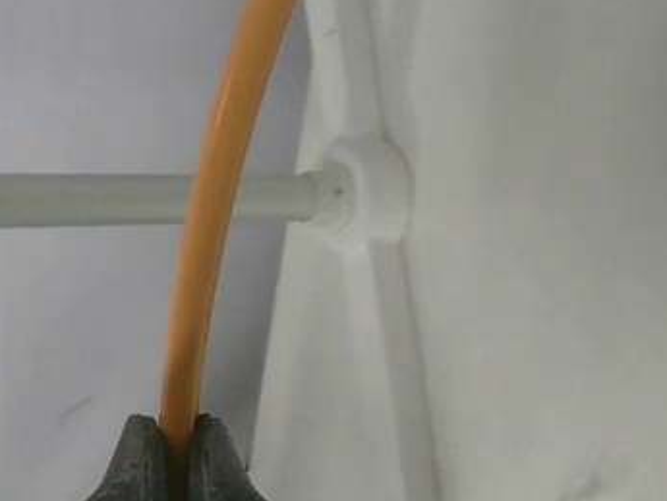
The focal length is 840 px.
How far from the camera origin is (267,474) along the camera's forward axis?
1.927 ft

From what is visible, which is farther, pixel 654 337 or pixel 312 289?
pixel 312 289

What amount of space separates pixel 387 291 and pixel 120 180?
0.478 ft

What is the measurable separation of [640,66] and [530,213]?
0.234 feet

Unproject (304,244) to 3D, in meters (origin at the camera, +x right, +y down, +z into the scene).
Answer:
(-0.020, -0.003, 0.529)

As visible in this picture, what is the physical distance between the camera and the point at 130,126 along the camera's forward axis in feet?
1.817

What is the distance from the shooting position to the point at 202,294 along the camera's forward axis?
0.414 feet

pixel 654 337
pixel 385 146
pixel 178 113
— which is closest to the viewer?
pixel 654 337

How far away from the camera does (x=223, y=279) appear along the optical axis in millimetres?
634

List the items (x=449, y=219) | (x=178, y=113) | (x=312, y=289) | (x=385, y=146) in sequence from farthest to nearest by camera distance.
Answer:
1. (x=178, y=113)
2. (x=312, y=289)
3. (x=385, y=146)
4. (x=449, y=219)

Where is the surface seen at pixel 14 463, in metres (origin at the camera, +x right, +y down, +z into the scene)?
(-0.246, 0.164, 0.603)

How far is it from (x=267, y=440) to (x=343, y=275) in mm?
163

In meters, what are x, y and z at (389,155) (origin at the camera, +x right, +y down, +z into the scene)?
(0.026, -0.047, 0.436)

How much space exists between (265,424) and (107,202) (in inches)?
10.47

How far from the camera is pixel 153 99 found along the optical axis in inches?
21.86

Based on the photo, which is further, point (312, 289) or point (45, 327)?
point (45, 327)

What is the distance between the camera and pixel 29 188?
0.349 meters

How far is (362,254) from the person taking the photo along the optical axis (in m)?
0.439

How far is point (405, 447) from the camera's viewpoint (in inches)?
16.34

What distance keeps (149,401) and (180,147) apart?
20.5 centimetres

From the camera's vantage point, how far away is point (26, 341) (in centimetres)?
57.2

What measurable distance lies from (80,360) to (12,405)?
0.061 meters
